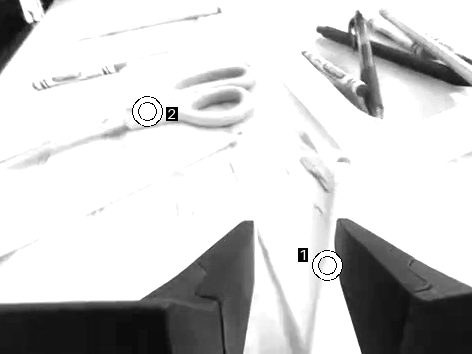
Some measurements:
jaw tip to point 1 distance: 39 mm
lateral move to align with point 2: 100 mm left
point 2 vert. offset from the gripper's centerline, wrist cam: 18 mm up
